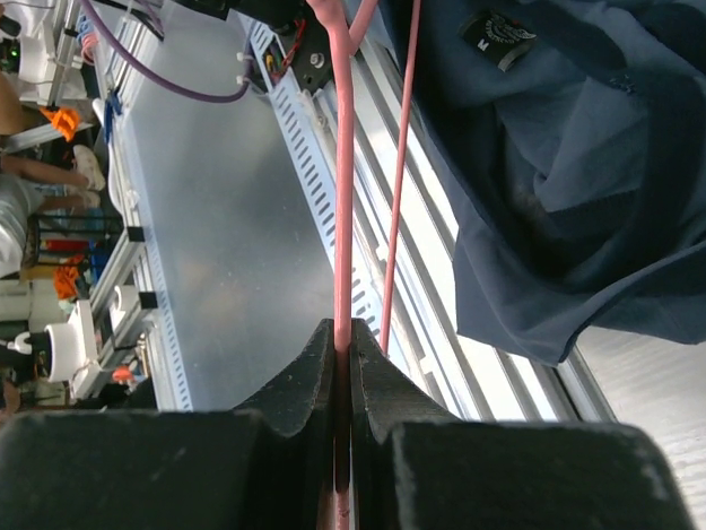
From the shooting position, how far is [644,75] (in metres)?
0.148

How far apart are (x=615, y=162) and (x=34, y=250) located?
11.235 ft

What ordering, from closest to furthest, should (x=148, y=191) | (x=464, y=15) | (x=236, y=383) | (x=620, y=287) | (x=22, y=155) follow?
(x=620, y=287)
(x=464, y=15)
(x=236, y=383)
(x=148, y=191)
(x=22, y=155)

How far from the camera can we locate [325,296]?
39.6cm

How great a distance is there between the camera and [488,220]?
218mm

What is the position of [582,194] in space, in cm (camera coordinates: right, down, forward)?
(9.5, -2.9, 18.1)

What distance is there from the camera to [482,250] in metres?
0.222

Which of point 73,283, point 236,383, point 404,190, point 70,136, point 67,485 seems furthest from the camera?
point 73,283

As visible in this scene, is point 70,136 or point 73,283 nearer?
point 70,136

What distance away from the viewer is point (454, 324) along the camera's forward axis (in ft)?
0.994

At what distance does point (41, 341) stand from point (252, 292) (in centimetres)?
61.6

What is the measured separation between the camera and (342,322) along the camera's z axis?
0.118 meters

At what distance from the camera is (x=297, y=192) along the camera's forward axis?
1.404 ft

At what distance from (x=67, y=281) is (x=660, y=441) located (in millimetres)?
4230

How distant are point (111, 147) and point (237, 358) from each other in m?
0.606

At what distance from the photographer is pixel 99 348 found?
2.825 ft

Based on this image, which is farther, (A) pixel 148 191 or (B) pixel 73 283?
(B) pixel 73 283

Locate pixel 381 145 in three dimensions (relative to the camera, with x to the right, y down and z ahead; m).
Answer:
(0.022, -0.095, 0.352)

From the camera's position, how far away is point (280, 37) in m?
0.437

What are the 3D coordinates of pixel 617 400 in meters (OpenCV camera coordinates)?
(0.139, 0.071, 0.230)

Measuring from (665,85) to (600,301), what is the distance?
73 millimetres

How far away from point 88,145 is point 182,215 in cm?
314.9

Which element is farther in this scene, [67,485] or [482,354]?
[482,354]
